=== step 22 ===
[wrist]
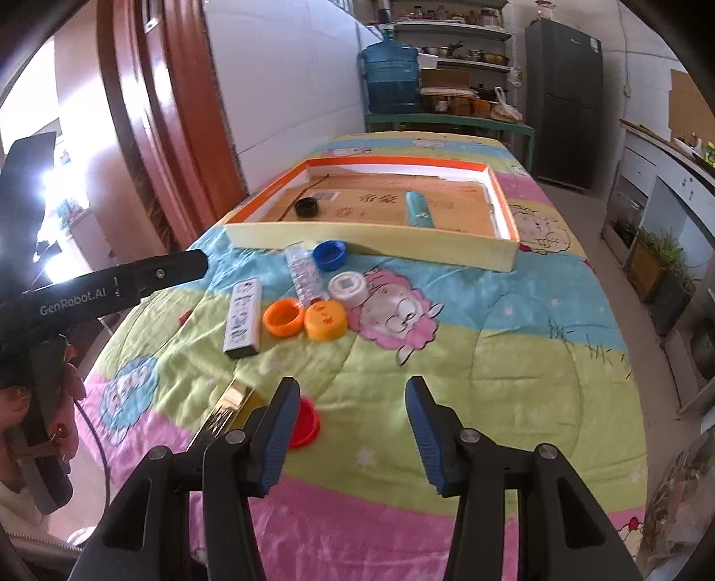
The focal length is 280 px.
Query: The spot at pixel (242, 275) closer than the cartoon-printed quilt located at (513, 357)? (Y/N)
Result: N
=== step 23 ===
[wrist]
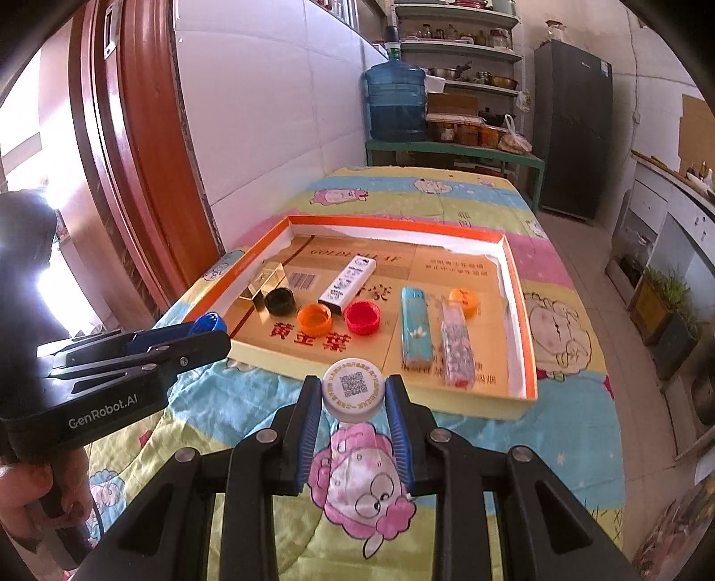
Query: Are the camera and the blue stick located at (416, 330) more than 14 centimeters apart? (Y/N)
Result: Y
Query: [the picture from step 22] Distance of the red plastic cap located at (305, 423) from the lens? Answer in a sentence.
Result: It's about 14.6 centimeters away.
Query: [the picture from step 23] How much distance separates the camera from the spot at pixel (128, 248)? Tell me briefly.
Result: 32.5 centimeters, roughly.
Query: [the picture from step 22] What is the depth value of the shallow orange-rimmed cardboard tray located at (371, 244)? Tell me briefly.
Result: 24.1 centimeters.
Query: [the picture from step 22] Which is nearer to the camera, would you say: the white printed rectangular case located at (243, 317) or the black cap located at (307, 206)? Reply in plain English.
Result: The white printed rectangular case, by the look of it.
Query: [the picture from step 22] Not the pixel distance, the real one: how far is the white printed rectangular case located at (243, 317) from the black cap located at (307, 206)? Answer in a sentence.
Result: I'd say 18.5 centimeters.
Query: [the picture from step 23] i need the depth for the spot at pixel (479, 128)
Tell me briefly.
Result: Maybe 92.4 centimeters.
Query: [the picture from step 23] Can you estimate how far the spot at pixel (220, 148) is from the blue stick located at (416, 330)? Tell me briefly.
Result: Around 38.5 centimeters, point to point.
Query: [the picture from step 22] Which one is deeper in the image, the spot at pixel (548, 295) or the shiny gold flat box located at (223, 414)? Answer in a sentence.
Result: The spot at pixel (548, 295) is deeper.
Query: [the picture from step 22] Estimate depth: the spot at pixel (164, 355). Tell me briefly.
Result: Approximately 19.4 centimeters.
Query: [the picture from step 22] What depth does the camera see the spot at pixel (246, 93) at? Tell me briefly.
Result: Depth: 35.0 centimeters.
